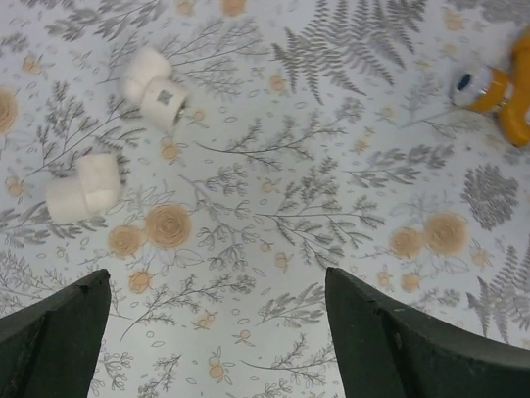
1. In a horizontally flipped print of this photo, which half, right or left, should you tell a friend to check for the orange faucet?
left
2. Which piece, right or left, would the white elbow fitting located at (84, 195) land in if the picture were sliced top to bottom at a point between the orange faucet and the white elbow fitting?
left
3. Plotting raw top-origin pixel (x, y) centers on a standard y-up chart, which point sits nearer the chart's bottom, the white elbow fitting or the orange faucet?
the orange faucet
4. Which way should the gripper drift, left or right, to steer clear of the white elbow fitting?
right
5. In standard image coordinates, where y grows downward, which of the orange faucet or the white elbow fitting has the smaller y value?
the orange faucet
